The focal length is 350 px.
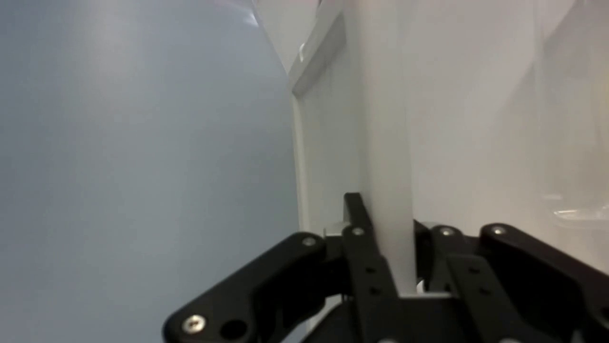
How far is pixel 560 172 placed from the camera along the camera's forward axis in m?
0.37

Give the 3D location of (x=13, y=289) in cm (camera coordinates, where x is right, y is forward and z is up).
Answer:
(-39.0, 46.5, -15.5)

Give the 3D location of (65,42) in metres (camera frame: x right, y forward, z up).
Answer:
(-0.621, 0.902, 0.338)

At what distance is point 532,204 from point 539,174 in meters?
0.04

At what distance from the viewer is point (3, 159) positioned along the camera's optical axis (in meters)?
0.60

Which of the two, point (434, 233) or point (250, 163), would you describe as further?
point (250, 163)

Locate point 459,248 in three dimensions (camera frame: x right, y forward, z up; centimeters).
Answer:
(5.1, 11.7, -2.5)

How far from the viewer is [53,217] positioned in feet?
1.81

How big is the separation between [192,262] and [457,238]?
529mm

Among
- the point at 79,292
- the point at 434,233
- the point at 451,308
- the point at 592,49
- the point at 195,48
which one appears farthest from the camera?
the point at 195,48

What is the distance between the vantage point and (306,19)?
1.09 meters

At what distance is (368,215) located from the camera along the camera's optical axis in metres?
0.14

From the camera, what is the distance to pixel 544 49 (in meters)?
0.39

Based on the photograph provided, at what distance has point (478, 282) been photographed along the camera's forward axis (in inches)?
3.61

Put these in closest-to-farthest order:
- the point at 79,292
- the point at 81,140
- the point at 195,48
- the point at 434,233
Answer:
the point at 434,233 < the point at 79,292 < the point at 81,140 < the point at 195,48

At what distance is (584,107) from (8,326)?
0.71 meters

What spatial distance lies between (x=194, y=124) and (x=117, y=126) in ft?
0.55

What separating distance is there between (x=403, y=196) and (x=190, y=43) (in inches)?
46.47

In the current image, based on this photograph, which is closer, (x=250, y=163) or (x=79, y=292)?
(x=79, y=292)

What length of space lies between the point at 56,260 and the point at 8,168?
21.0cm

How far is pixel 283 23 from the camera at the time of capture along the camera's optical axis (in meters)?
1.29

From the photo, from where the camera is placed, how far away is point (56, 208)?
1.853ft

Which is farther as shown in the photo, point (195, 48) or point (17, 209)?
point (195, 48)
